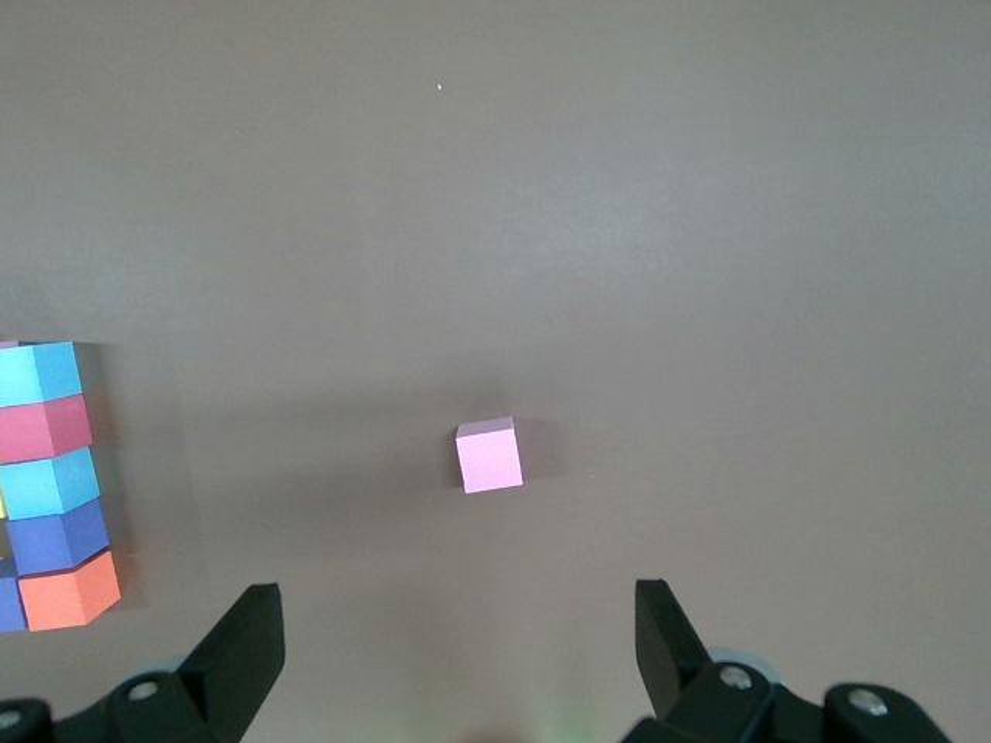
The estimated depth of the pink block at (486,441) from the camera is 61 centimeters.
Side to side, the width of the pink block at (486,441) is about 6 centimeters.
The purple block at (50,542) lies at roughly 63 centimeters from the camera.
